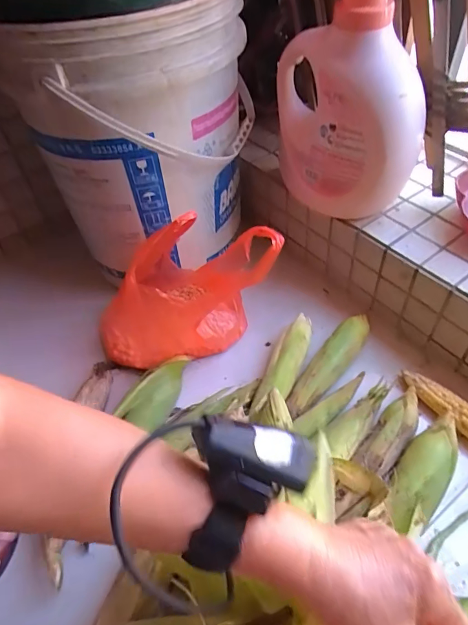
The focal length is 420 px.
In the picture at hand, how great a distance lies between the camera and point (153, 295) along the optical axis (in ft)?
1.633

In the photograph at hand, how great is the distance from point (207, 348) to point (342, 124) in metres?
0.345

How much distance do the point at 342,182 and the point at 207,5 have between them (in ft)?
0.853

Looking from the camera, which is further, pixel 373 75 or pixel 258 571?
pixel 373 75

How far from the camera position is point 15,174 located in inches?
29.65

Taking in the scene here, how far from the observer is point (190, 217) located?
0.501 meters

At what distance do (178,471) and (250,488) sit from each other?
42 millimetres

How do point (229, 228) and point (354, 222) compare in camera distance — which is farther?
point (229, 228)

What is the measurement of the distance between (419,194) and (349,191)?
136 mm

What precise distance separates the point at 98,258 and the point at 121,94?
0.999 ft

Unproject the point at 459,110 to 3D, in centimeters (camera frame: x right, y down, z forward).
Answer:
(28.2, -25.2, 52.0)

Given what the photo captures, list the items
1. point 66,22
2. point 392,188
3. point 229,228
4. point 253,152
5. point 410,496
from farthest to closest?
point 253,152
point 229,228
point 392,188
point 410,496
point 66,22

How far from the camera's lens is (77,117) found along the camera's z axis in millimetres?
462

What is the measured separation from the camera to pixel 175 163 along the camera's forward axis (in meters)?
0.520

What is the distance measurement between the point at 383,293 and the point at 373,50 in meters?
0.317

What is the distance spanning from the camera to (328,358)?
22.04 inches

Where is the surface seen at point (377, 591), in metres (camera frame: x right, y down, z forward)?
(0.081, 0.158, 0.236)

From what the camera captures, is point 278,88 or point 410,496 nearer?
point 410,496

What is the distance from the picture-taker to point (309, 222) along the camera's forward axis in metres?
0.671

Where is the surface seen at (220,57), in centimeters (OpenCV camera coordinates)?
(-1.6, -29.6, 48.4)

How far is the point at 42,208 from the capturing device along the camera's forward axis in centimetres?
81.7

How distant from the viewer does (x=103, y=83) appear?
1.414 feet

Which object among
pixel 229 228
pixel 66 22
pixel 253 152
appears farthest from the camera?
pixel 253 152
